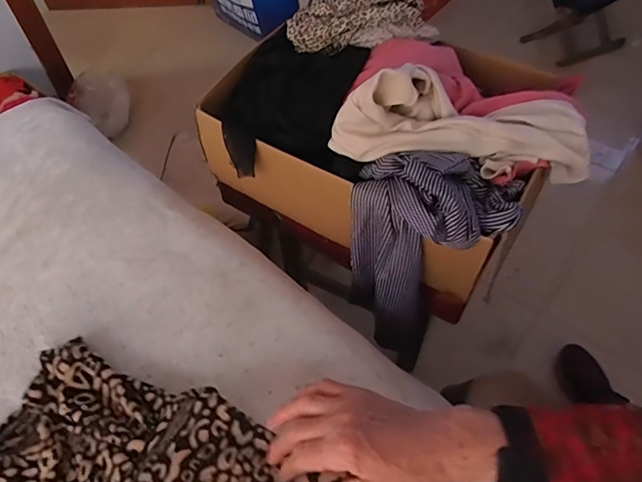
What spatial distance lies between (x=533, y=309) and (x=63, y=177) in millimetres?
1096

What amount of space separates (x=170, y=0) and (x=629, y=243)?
195.9 centimetres

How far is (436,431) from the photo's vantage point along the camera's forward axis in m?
0.39

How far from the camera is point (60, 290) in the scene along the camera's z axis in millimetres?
613

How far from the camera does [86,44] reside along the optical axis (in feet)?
6.11

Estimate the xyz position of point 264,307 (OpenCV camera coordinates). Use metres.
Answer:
(-0.074, 0.082, 0.605)

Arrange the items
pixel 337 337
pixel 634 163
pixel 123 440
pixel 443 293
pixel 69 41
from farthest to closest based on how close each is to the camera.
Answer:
pixel 69 41 → pixel 634 163 → pixel 443 293 → pixel 337 337 → pixel 123 440

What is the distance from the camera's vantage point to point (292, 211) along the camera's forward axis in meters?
0.74

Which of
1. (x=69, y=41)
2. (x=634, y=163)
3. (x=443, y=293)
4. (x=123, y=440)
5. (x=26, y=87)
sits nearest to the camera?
(x=123, y=440)

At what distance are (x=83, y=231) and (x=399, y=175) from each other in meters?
0.45

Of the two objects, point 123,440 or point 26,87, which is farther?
point 26,87

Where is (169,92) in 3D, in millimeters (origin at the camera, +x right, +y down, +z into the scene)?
(-707, -693, 2082)

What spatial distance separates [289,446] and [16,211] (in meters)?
0.55

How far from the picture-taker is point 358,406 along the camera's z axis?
0.42m

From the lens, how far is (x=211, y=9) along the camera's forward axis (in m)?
2.00

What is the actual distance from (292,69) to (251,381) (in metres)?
0.46

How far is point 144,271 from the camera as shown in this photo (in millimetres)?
633

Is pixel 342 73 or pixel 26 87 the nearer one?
pixel 342 73

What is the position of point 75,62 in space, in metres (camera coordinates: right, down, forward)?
(-1.057, -0.767, 1.871)

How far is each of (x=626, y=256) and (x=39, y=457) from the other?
55.89 inches

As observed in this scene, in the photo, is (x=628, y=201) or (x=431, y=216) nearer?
(x=431, y=216)

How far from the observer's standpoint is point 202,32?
2.02 metres

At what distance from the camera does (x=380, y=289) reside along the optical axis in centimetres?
66.5
